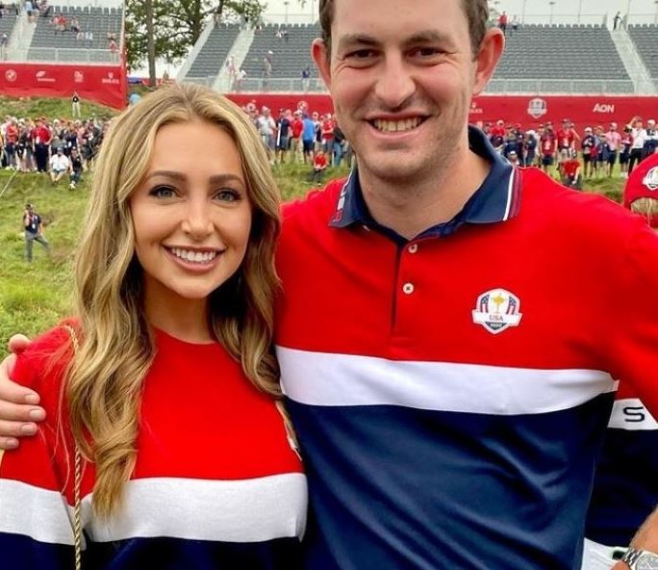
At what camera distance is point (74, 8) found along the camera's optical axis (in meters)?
36.9

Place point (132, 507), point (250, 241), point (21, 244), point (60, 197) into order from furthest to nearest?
point (60, 197) > point (21, 244) > point (250, 241) > point (132, 507)

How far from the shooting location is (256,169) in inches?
90.1

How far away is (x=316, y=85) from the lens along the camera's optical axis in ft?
94.1

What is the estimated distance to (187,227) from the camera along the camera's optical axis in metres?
2.16

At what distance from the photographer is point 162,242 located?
2.21 metres

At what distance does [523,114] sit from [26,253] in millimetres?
18836

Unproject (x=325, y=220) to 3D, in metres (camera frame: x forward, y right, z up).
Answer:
(2.45, -0.01, 0.19)

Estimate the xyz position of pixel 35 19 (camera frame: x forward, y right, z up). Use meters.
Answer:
(33.94, -12.16, 10.96)

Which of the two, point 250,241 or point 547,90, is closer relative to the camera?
point 250,241

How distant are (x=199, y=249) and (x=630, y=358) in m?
1.14

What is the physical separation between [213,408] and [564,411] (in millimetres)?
919

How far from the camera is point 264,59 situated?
34.7 m

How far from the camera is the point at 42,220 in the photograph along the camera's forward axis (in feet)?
55.3

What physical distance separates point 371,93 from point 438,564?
1212 mm

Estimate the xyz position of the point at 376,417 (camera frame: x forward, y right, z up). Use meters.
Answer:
(2.13, 0.12, -0.34)

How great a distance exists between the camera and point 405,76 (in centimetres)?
211

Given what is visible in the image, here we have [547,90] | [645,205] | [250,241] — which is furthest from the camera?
[547,90]

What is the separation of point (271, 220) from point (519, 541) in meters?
1.11

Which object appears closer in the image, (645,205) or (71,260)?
(71,260)

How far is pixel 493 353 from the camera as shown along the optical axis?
6.90 ft

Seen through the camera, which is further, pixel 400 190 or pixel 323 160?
pixel 323 160

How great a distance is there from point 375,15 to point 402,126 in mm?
287
